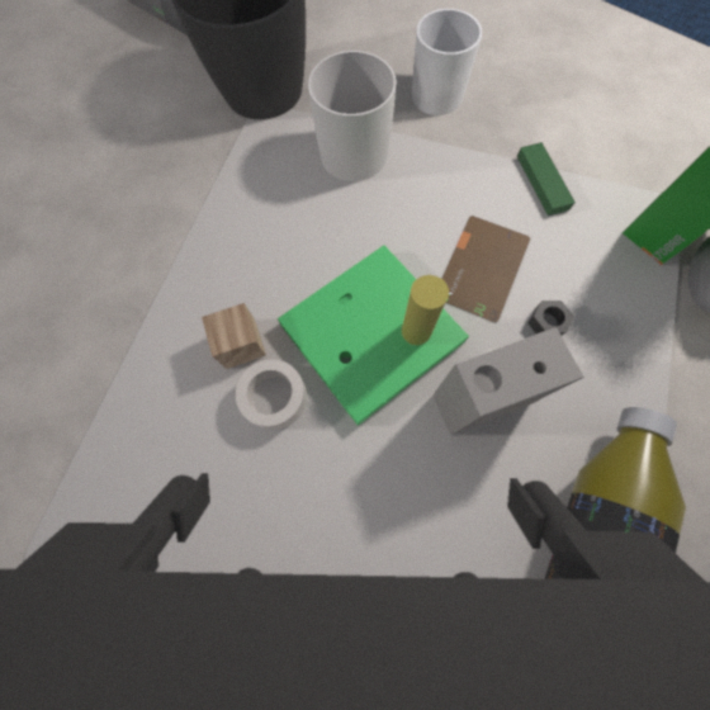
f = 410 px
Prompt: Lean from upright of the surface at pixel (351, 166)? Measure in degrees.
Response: 3

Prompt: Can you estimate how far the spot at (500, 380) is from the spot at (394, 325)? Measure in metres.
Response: 0.100

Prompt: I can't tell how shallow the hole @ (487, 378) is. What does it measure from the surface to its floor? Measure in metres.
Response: 0.005

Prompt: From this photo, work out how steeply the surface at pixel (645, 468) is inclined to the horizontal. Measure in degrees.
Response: 29

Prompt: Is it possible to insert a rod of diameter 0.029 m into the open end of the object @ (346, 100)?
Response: Yes.

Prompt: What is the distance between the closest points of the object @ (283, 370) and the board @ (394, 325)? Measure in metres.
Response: 0.012

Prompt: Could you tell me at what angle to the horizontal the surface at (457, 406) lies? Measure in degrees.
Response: 90

